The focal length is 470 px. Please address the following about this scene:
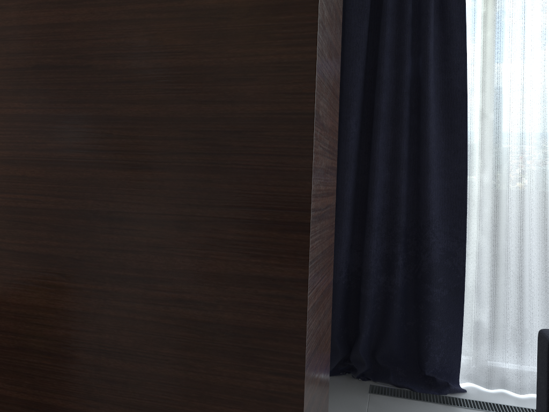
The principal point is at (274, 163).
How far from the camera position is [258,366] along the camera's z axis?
3.96ft

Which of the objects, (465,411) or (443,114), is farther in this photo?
(443,114)

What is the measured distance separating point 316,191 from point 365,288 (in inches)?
64.0

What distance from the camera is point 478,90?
2721 mm

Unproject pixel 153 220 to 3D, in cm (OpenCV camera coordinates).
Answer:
(-33, 16, 130)

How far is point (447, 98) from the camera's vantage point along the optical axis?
2.69 metres

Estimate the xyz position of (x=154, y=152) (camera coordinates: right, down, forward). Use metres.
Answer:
(-0.33, -0.03, 1.31)

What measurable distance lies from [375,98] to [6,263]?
205cm

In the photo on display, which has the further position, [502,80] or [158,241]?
[502,80]

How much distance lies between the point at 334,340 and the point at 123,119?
1.95m

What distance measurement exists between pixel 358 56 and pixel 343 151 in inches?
22.1

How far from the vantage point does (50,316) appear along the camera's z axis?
4.51 feet

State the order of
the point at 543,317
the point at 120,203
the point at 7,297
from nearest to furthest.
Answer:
1. the point at 120,203
2. the point at 7,297
3. the point at 543,317

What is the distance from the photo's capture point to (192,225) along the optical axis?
50.1 inches

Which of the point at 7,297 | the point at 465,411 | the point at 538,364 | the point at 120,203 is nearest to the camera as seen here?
the point at 120,203

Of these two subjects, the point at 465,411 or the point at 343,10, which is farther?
the point at 343,10

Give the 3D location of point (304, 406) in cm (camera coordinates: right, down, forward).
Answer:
(8, 61, 118)

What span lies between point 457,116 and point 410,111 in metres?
0.25

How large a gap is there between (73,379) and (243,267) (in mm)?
610

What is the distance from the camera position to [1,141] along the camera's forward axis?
1.45 m

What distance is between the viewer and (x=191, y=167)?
1280 mm

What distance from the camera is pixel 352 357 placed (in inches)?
107

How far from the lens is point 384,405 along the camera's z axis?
239 cm
